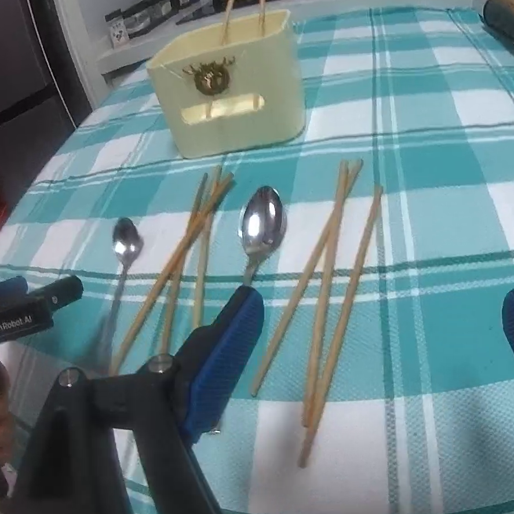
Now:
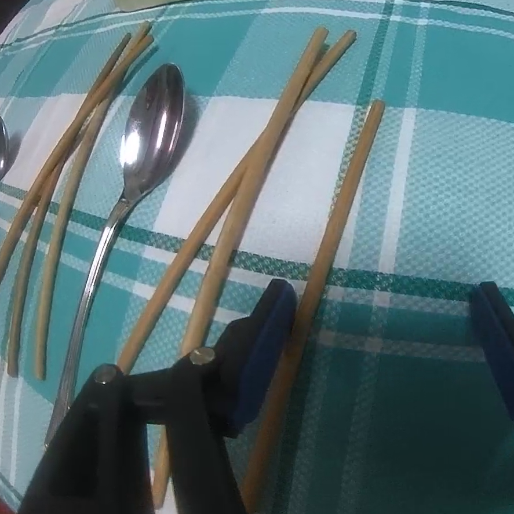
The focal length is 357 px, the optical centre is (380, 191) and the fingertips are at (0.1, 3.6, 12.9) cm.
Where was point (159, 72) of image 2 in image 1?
[260, 191]
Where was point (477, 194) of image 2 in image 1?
[445, 220]
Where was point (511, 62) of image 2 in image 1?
[450, 156]
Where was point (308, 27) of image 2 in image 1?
[334, 160]
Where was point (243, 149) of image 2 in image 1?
[322, 226]
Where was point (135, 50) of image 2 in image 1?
[219, 183]
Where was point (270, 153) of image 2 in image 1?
[337, 224]
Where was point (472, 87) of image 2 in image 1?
[431, 174]
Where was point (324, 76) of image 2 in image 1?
[353, 185]
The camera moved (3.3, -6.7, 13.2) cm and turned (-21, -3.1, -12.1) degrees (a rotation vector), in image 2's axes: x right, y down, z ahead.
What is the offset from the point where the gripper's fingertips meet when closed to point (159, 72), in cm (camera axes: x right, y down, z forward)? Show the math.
Match in image 1: (260, 191)
Lens distortion: too large to triangulate
Depth by eye ≈ 13.9 cm
Right of the camera ≈ -10.6 cm
Down from the camera ≈ -5.7 cm
From the fingertips = (right, down, depth) − fingertips = (-10.6, -5.7, 13.9) − (0.1, 3.6, 12.9) = (-10.7, -9.3, 1.0) cm
Would the fingertips close on that exact spot? no
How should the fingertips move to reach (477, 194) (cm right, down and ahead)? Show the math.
Match in image 1: (445, 220)
Lens distortion: small
Corrected for the turn = (445, 220) rotated by (21, 3.1, 12.1) degrees = (474, 103)
Shift in y = 103 − 194 = -91 px
Pixels from centre = 103 − 191 = -88 px
Depth = (focal length × move down − pixels from centre × move ahead) ÷ shift = (357 × (-6.7) − (-88) × 13.2) ÷ (-91) = (-2391.9 − (-1161.6)) ÷ (-91) = -1230.3 ÷ (-91) = 13.5 cm
Right of the camera = (x − centre x) × depth ÷ focal length = (477 − 380) × 13.5 ÷ 357 = 3.7 cm
Down from the camera = (y − centre y) × depth ÷ focal length = (194 − 191) × 13.5 ÷ 357 = 0.1 cm
From the fingertips = (right, down, depth) − fingertips = (3.7, 0.1, 13.5) − (0.1, 3.6, 12.9) = (3.6, -3.5, 0.6) cm
Would the fingertips close on that exact spot? no
